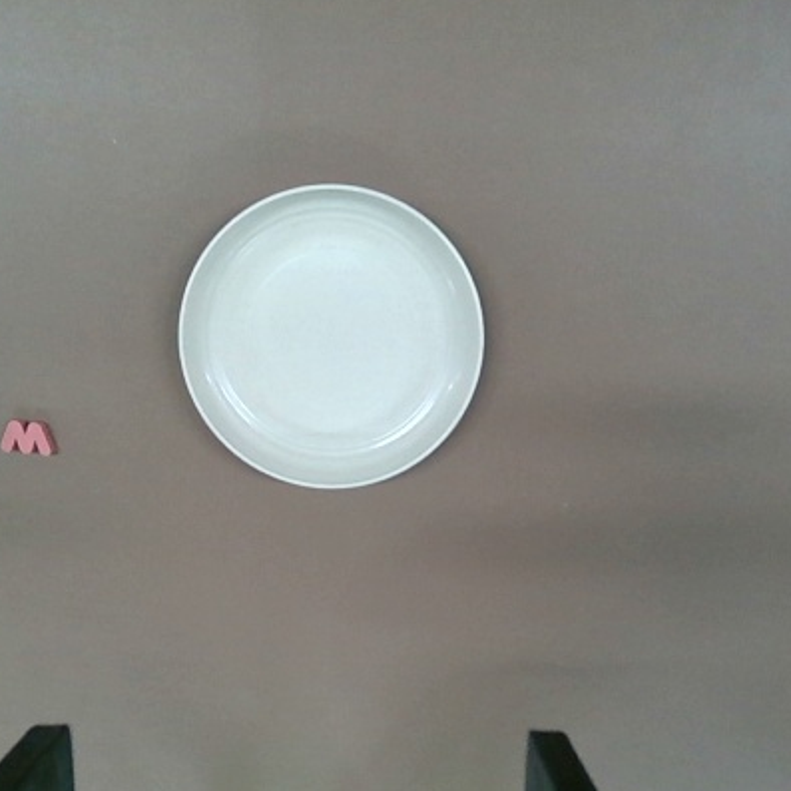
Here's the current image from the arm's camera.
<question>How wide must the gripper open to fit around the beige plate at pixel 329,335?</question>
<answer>about 19.9 cm</answer>
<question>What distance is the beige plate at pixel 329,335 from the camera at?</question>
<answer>about 52.1 cm</answer>
